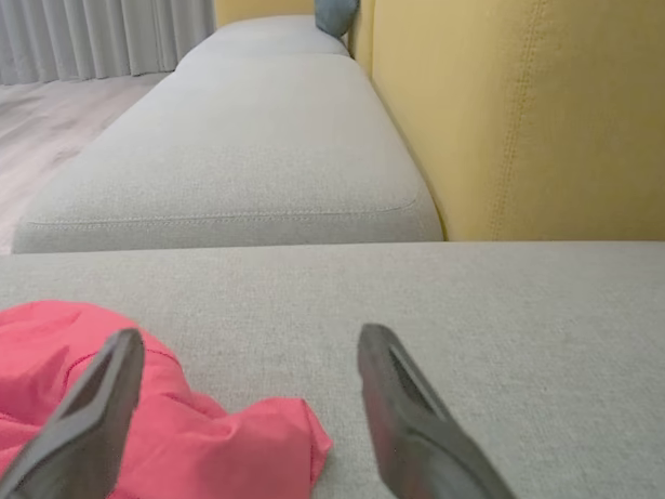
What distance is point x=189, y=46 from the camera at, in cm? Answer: 363.8
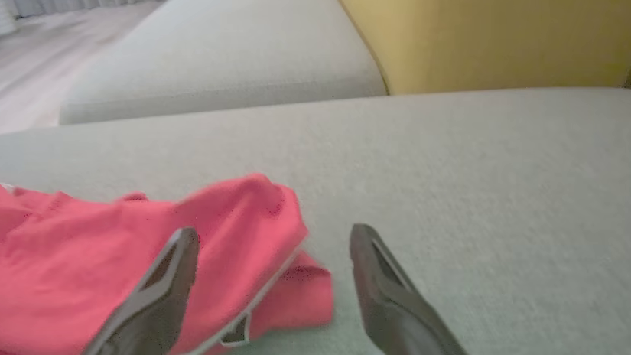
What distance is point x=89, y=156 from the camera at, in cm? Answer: 33.8
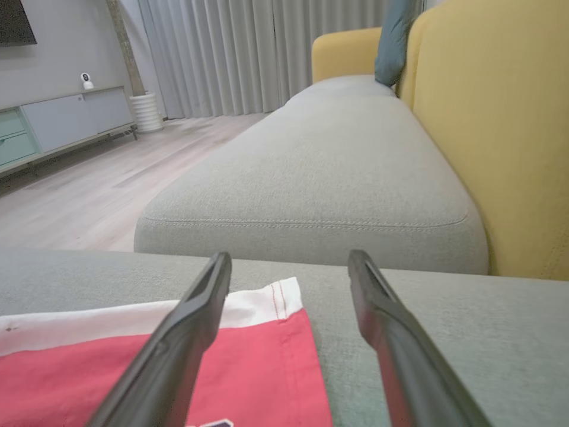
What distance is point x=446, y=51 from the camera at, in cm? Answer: 75.0
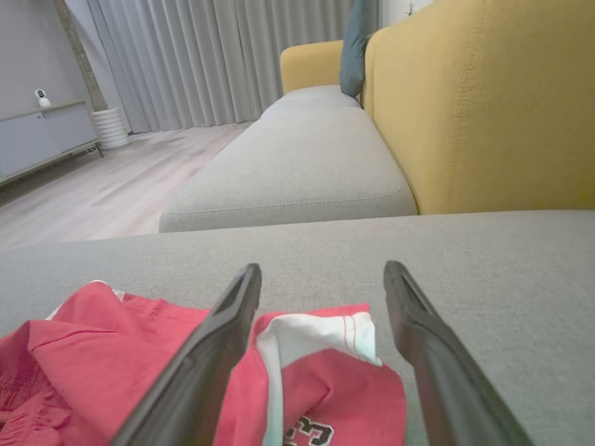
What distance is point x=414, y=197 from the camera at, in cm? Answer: 65.7
